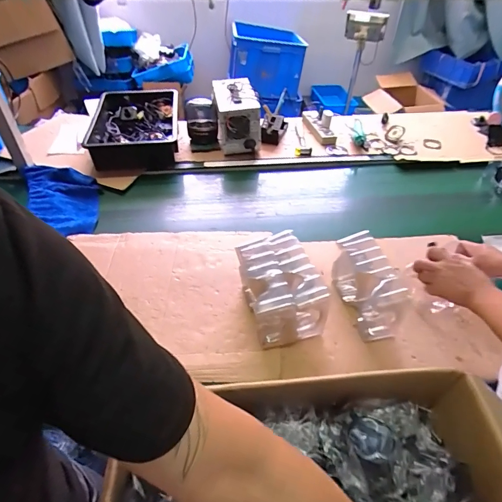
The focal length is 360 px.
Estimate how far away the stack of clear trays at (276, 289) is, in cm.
70.4
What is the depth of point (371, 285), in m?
0.68
